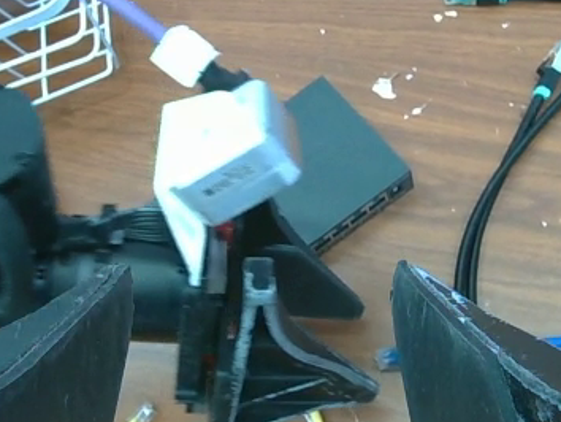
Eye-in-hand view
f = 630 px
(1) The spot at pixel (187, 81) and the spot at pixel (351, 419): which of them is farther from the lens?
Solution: The spot at pixel (351, 419)
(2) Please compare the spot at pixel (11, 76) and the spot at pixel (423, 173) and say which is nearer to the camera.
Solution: The spot at pixel (423, 173)
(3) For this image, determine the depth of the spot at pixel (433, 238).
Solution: 15.6 inches
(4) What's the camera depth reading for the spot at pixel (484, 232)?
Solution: 15.3 inches
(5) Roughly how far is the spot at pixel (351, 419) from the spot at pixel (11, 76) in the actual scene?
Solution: 16.4 inches
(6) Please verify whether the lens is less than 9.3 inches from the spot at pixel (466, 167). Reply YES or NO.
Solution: NO
